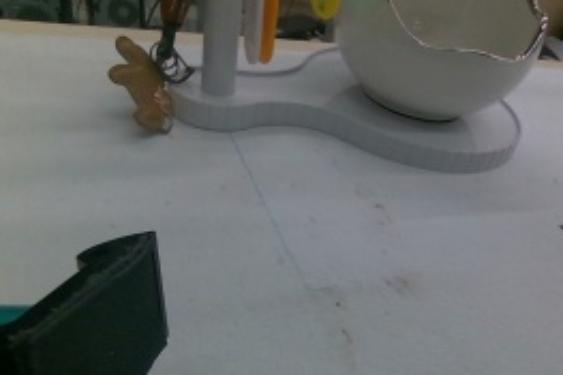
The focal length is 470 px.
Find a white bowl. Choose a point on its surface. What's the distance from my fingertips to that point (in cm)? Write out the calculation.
Where the fingertips would meet: at (375, 257), depth ≈ 11.4 cm
White bowl: at (442, 28), depth ≈ 35.9 cm
Forward = object depth − fingertip depth = 35.9 − 11.4 = 24.5 cm
Right of the fingertips ≈ 7.2 cm
Down from the fingertips ≈ -16.1 cm
Distance = √(forward² + right² + down²) = √(24.5² + 7.2² + (-16.1)²) = 30.2 cm
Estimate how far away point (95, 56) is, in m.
0.312
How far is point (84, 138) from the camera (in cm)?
23.9
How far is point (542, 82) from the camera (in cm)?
49.6
